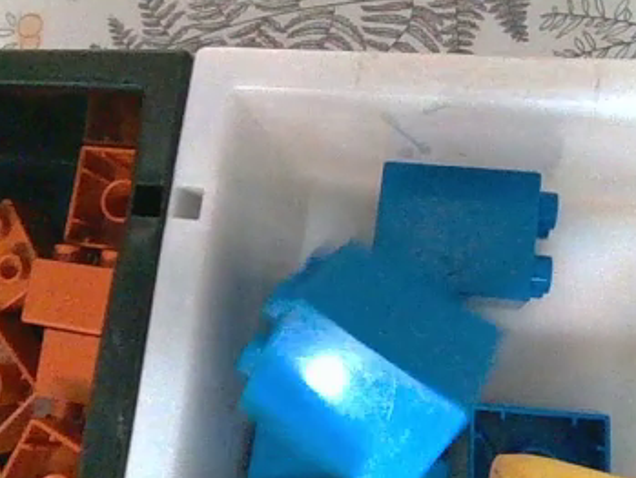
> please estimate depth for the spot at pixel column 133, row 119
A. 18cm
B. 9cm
A.
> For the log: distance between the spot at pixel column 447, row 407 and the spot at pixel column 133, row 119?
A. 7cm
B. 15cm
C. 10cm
C.
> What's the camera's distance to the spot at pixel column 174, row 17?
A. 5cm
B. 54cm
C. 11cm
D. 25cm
D.
